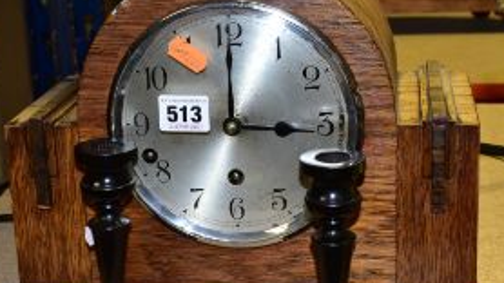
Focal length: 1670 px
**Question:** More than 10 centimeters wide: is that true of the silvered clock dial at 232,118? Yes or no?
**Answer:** yes

